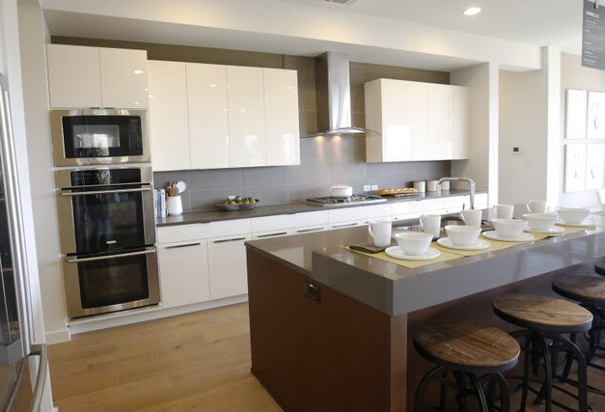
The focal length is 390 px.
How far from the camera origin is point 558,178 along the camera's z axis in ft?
20.8

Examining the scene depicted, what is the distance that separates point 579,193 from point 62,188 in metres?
7.45

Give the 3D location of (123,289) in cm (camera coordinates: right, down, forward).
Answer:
(-151, 71, 323)

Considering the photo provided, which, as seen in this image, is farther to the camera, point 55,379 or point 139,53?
point 139,53

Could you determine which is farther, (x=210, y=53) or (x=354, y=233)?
(x=210, y=53)

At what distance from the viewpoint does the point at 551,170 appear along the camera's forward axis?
585 cm

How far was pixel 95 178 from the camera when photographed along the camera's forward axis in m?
3.06

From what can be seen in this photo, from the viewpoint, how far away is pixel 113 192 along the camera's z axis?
3.10m

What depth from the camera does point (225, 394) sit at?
234 centimetres

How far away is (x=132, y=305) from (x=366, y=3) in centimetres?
358

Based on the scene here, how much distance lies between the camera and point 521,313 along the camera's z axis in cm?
176

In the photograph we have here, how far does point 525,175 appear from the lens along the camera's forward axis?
608cm

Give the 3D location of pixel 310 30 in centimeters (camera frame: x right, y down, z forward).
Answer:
(7, -174, 390)

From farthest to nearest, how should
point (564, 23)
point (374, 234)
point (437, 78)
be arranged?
1. point (437, 78)
2. point (564, 23)
3. point (374, 234)

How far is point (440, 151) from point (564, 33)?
6.92 ft

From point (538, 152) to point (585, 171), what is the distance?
5.23 ft

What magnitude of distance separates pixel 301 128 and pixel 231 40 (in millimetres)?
1279

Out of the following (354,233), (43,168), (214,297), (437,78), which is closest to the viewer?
(354,233)

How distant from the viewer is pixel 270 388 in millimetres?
2331

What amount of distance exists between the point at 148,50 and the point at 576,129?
6.54 m

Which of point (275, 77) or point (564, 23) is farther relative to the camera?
point (564, 23)

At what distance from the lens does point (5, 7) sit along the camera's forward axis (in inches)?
61.9

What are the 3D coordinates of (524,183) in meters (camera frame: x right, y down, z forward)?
(3.32, -0.34, 6.11)
